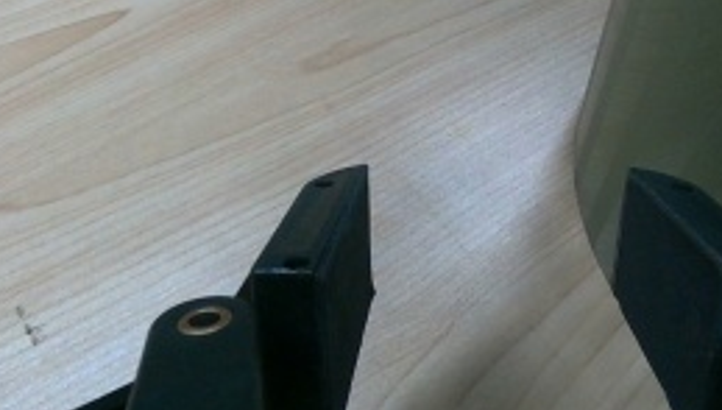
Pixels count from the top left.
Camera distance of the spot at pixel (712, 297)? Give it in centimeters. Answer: 7.1 cm.
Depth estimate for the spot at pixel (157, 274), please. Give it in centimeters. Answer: 16.1 cm.
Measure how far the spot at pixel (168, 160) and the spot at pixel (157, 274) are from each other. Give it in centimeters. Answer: 3.5 cm.
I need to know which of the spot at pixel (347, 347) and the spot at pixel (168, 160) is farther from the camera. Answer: The spot at pixel (168, 160).
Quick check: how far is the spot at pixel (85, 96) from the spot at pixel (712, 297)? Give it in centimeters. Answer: 17.8 cm.
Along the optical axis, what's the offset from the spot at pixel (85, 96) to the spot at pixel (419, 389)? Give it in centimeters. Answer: -4.7 cm.
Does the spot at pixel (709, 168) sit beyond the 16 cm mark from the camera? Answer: No.
